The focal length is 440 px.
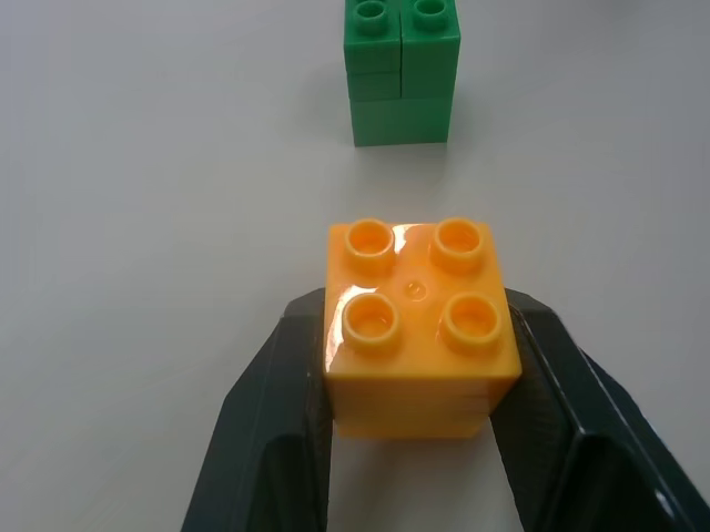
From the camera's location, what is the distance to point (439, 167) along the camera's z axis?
0.134 metres

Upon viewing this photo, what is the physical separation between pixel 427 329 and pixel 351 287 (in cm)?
1.6

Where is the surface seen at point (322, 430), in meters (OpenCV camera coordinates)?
(-0.005, 0.026, 0.068)

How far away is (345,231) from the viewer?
84 mm

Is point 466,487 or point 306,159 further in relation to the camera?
point 306,159

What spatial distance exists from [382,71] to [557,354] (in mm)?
89

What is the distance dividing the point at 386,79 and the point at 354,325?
80 mm

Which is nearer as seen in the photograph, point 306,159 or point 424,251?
point 424,251

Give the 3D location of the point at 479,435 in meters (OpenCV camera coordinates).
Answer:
(0.024, 0.033, 0.085)

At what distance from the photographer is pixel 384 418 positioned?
0.085 m

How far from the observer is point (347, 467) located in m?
0.086

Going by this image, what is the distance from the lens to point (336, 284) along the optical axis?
0.262ft

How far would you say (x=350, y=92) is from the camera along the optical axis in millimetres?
126

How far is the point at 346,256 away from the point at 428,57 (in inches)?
2.72

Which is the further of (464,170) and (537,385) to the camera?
(464,170)

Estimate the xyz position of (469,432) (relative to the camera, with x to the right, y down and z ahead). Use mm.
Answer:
(22, 31, 83)

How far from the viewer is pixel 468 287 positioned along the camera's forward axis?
0.255 ft

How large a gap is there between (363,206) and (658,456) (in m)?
0.092

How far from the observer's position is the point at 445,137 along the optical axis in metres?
0.138

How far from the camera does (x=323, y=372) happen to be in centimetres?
7.1
